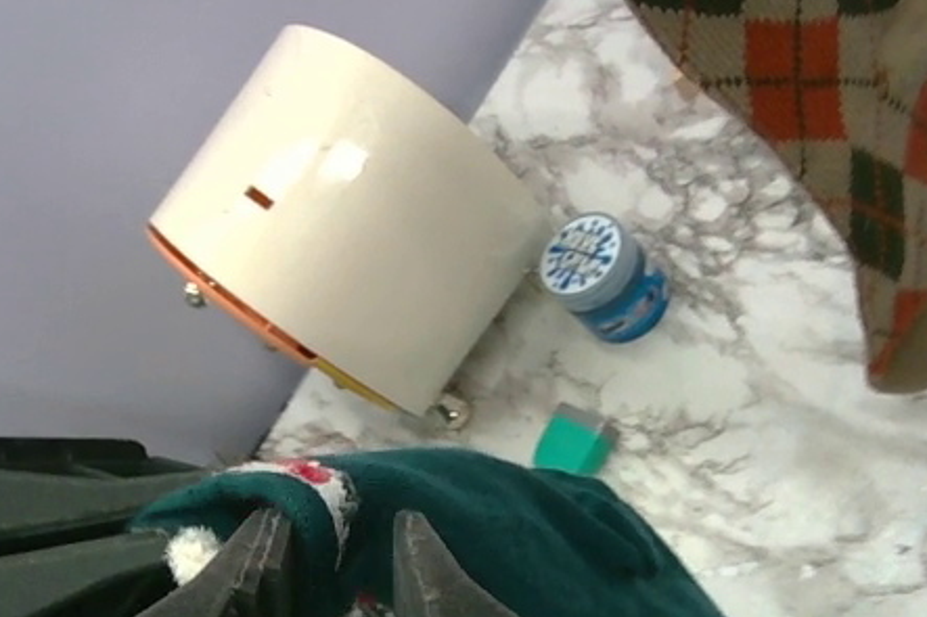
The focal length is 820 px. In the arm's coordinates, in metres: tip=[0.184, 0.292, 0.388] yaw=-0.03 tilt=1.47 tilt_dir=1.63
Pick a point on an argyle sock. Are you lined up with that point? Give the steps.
Argyle sock: at (831, 30)
Where the gripper would land if lowered straight down: (366, 542)
Gap right in the image ≈ 0.104 m
Gap up in the image ≈ 0.142 m
Image right, in the arm's axes = (cos(yaw), sin(yaw)) = (cos(-0.03), sin(-0.03)) = (1.000, -0.030)
Image up, in the arm's axes = (-sin(yaw), cos(yaw)) = (0.030, 1.000)
Move = gap right * image right + gap up * image up = 0.104 * (1.000, -0.030) + 0.142 * (0.030, 1.000) = (0.108, 0.139) m
Target = tip + move = (0.184, 0.292) + (0.108, 0.139) = (0.292, 0.431) m
Distance to move = sqrt(0.108^2 + 0.139^2) = 0.176 m
Lined up (within 0.02 m)? 0.176 >= 0.02, so no
